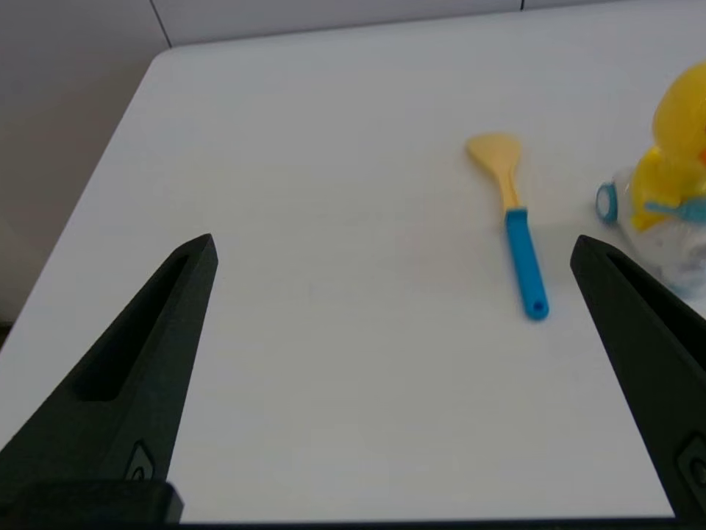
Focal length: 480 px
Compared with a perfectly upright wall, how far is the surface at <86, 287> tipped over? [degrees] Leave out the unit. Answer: 90
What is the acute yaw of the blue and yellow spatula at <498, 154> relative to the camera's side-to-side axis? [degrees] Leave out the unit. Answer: 85
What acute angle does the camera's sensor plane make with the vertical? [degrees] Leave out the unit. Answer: 52
